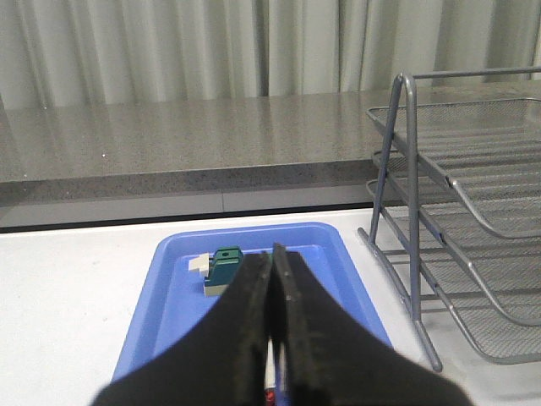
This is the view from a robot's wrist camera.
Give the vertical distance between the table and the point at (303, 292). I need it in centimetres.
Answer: Approximately 28.1 cm.
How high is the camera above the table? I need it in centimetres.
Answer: Approximately 33.8 cm.
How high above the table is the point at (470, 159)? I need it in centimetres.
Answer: Approximately 15.6 cm.
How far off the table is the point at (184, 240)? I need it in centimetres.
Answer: Approximately 2.7 cm.
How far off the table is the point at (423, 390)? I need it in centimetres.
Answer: Approximately 28.8 cm.
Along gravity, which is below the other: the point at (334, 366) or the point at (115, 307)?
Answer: The point at (115, 307).
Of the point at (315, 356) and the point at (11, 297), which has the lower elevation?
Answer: The point at (11, 297).
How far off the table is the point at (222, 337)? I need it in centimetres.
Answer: Approximately 28.5 cm.
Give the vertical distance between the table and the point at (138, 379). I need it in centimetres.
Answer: Approximately 29.0 cm.
